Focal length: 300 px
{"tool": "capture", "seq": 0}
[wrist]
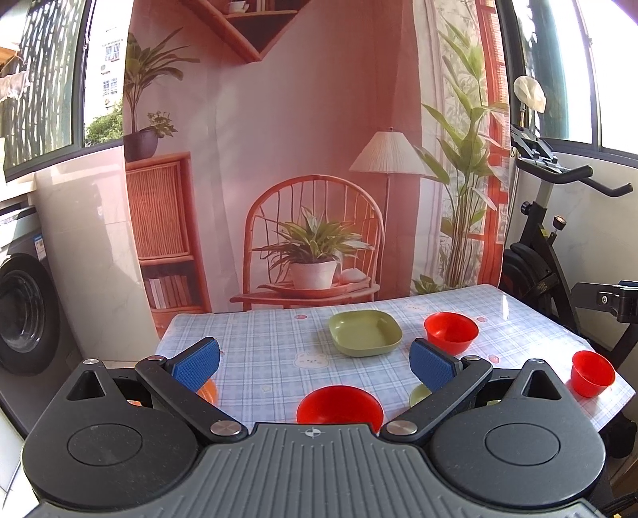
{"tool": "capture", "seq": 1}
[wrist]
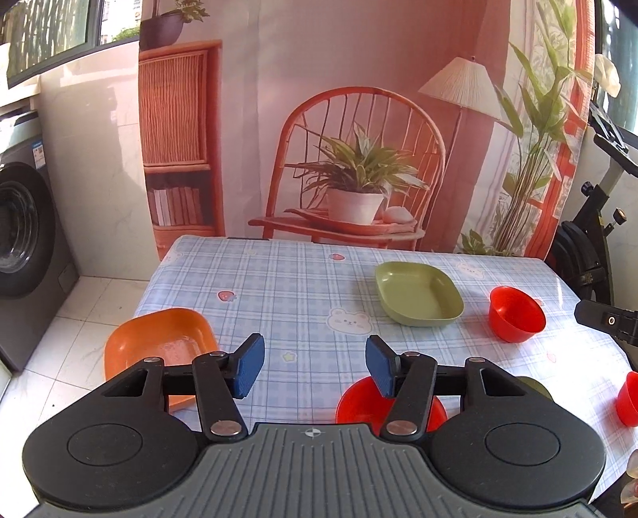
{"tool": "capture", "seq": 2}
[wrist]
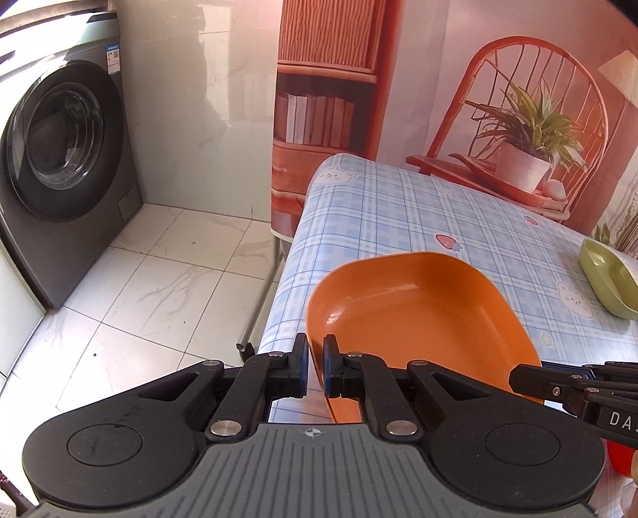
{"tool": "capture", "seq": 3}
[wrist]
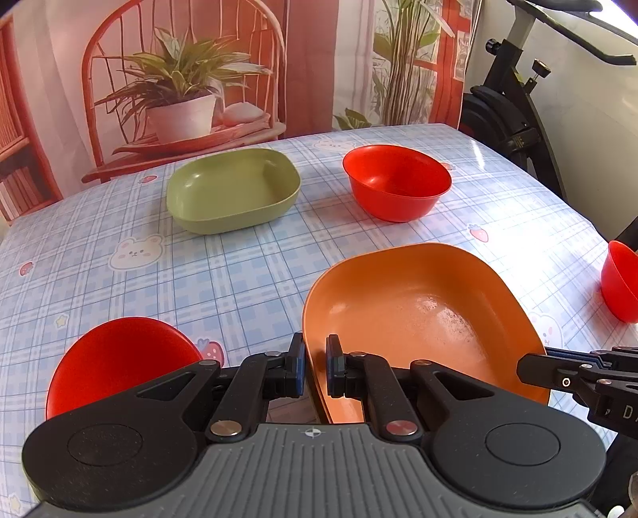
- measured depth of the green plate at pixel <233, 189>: 35.1 centimeters
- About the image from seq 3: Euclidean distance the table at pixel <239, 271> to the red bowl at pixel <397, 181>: 22.1 centimeters
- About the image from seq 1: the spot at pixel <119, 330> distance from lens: 32.9 centimeters
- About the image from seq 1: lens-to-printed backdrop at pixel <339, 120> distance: 59.6 centimeters
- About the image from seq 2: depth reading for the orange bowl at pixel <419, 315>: 19.3 centimeters
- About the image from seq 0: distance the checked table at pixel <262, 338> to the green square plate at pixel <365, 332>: 22.4 centimeters
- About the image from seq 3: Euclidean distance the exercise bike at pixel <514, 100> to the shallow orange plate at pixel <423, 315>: 83.0 centimeters
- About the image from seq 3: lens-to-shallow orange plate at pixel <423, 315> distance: 19.1 centimeters
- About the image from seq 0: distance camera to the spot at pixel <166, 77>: 62.0 centimeters
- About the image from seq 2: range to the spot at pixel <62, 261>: 70.0 centimeters
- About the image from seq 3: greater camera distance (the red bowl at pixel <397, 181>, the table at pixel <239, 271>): The red bowl
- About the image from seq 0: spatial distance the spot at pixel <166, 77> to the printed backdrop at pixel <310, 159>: 48.1 centimeters
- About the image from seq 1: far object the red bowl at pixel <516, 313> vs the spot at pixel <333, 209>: The spot at pixel <333, 209>
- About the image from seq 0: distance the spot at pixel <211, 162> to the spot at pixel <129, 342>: 102.0 centimeters
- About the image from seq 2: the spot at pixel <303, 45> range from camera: 42.6 centimeters
